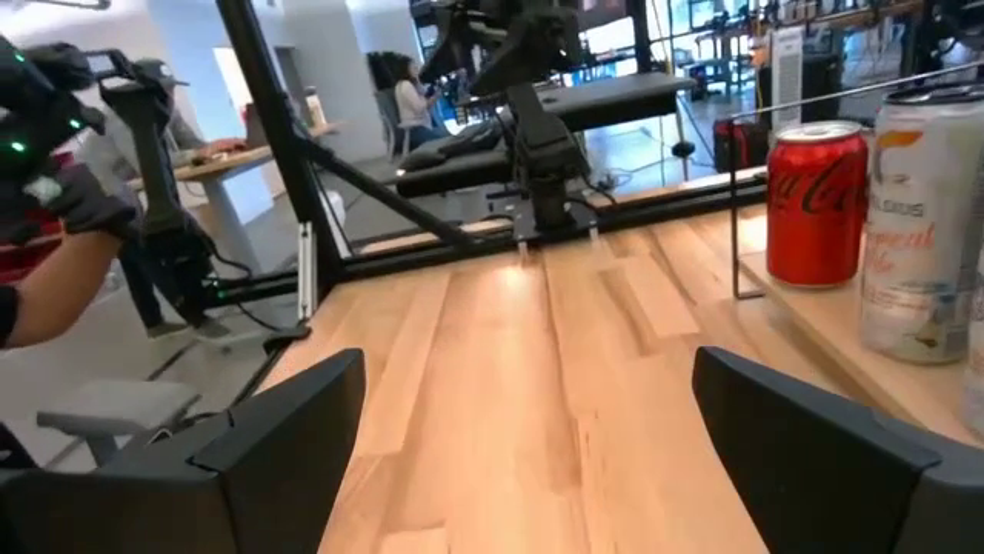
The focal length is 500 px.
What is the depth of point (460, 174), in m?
1.182
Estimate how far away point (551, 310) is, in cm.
56.5
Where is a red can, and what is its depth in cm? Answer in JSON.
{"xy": [818, 159], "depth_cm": 35.5}
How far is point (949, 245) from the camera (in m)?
0.267
